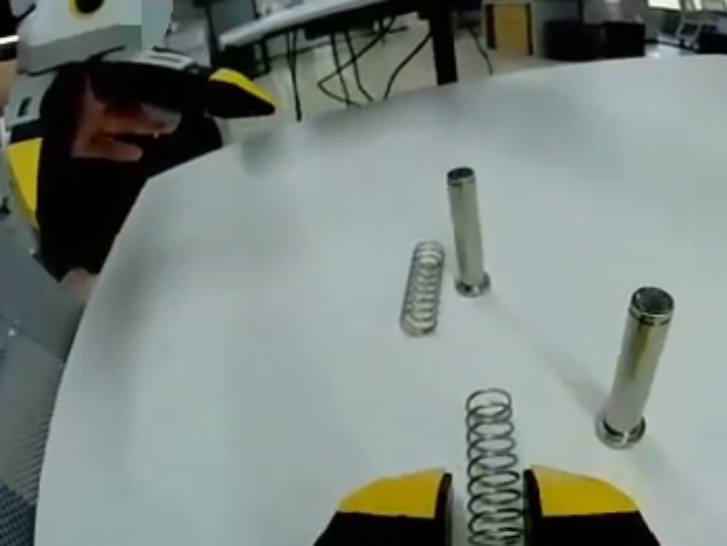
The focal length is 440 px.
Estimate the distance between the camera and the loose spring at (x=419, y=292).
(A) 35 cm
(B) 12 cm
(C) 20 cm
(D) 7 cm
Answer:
C
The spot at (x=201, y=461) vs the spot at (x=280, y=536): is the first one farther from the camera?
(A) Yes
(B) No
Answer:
A
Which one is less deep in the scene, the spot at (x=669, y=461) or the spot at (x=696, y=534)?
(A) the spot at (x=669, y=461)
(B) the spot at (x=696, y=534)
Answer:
B
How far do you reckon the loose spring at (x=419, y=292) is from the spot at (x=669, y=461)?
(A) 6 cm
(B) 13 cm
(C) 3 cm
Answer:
B
